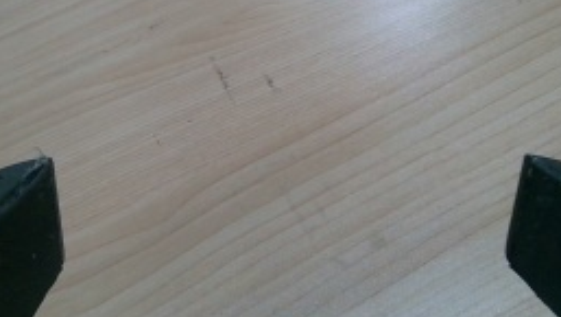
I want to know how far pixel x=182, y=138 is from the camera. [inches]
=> 9.0 inches
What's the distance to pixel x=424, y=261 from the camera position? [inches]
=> 6.8 inches
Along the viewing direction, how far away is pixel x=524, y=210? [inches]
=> 3.3 inches
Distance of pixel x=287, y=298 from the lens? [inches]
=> 6.8 inches
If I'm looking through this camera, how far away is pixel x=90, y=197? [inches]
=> 8.5 inches
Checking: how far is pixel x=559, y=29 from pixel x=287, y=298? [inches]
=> 6.9 inches
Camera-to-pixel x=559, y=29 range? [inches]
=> 9.0 inches
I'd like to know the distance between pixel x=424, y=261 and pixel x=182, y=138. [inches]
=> 4.8 inches
